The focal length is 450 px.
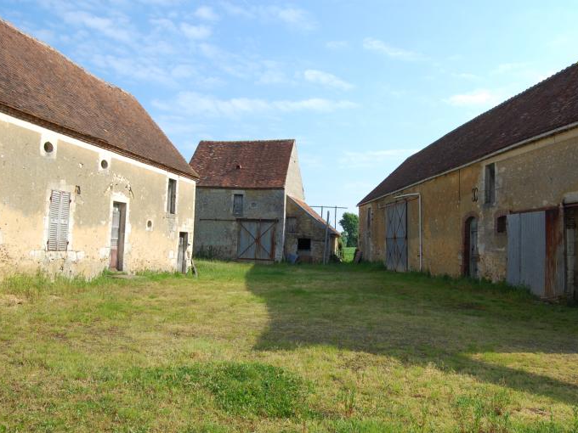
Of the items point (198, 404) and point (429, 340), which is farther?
point (429, 340)

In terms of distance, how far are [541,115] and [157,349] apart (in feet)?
37.8

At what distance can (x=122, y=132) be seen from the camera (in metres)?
14.5

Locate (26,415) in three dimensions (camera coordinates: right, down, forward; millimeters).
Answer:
(-2056, 1563, 3569)

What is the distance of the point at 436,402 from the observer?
13.6 feet

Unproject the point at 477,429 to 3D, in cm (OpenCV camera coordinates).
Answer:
(145, 164, 346)

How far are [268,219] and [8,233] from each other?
15.7 metres

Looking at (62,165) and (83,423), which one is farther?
(62,165)

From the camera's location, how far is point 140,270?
48.3ft

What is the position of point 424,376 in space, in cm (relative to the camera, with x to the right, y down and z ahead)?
(148, 175, 491)

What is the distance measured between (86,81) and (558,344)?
49.6 ft

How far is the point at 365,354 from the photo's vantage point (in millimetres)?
5788

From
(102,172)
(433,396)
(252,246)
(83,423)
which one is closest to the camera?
(83,423)

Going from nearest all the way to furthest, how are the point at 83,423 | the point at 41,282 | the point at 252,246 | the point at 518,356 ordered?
the point at 83,423, the point at 518,356, the point at 41,282, the point at 252,246

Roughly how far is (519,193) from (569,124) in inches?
93.0

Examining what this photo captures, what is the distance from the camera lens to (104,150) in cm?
1283

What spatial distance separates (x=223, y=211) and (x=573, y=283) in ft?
59.2

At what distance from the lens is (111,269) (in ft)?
44.4

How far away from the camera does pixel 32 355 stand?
522 centimetres

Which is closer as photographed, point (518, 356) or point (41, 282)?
point (518, 356)

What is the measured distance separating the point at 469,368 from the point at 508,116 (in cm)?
1180

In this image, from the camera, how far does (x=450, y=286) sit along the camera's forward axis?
1376cm

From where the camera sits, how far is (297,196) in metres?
28.0
